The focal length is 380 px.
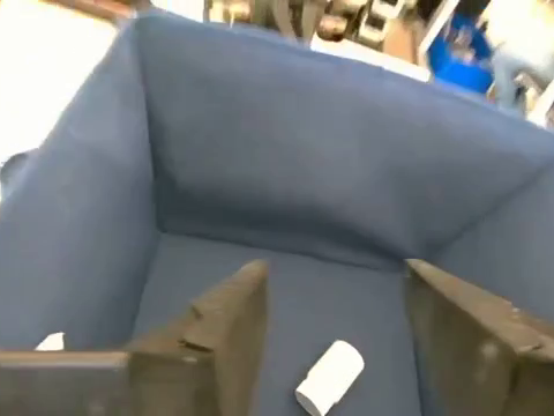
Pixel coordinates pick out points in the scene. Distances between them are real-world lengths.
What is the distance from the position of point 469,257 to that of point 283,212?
21.3 centimetres

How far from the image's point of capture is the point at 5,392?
1.49 inches

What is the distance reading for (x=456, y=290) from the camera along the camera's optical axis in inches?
3.14

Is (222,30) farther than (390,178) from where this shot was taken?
No

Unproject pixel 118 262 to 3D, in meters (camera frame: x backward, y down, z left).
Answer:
(-0.315, 0.045, 0.130)

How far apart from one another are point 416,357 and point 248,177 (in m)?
0.297

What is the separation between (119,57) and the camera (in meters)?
0.263

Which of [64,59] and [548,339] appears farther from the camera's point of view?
[64,59]

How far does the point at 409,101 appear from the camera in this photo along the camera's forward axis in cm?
31.2

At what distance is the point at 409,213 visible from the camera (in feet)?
1.333

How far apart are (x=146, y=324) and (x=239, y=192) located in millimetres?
167

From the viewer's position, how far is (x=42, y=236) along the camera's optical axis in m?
0.204

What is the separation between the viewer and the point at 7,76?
52.1cm

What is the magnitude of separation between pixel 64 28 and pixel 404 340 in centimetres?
67.3

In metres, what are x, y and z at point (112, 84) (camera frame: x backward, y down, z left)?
(-0.260, -0.083, 0.111)

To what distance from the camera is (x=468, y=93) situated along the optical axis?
1.037 feet
